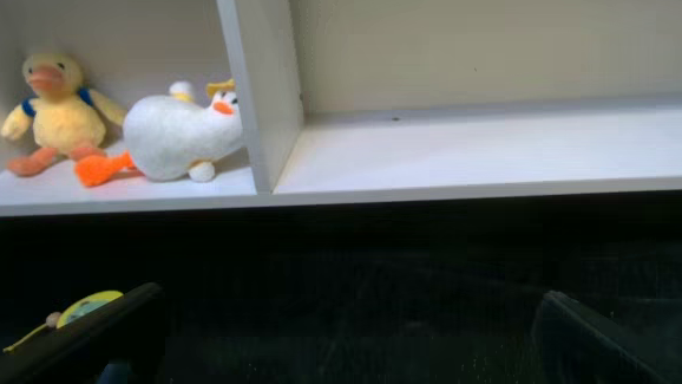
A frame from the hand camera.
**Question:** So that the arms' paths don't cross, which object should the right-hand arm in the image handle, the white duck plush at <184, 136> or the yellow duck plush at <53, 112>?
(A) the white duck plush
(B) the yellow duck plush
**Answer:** A

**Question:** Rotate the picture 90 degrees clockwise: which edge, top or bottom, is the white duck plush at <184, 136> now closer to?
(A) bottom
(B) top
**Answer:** B

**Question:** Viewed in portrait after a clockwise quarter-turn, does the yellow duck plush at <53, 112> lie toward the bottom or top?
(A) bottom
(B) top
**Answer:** B

